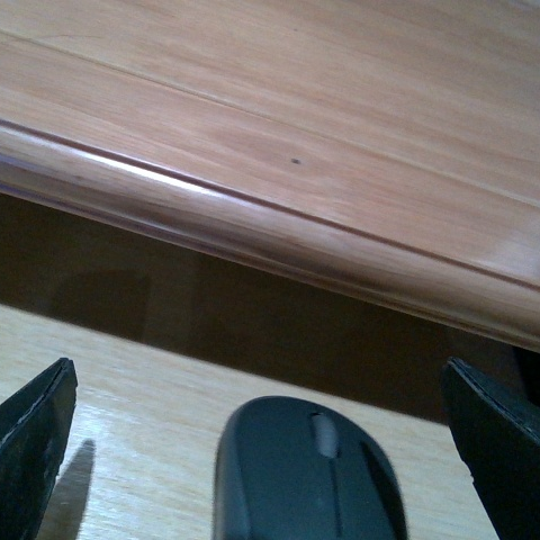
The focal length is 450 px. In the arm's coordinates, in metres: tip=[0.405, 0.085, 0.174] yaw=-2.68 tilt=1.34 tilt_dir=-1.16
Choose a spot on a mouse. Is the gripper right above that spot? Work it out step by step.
Mouse: at (307, 474)
Going straight down, the gripper lands at: (189, 492)
Error right in the picture ≈ 0.029 m
Error up in the picture ≈ -0.003 m
Picture right, in the arm's axes = (cos(yaw), sin(yaw)) = (cos(-2.68), sin(-2.68)) = (-0.895, -0.445)
Picture up, in the arm's axes = (-sin(yaw), cos(yaw)) = (0.445, -0.895)
Move = error right · picture right + error up · picture up = 0.029 · (-0.895, -0.445) + (-0.003) · (0.445, -0.895) = (-0.027, -0.010) m
New position = tip + move = (0.405, 0.085) + (-0.027, -0.010) = (0.378, 0.075) m
Length of the move = √((-0.027)² + (-0.010)²) = 0.029 m
Lined up (within 0.02 m)? 0.029 ≥ 0.02, so no
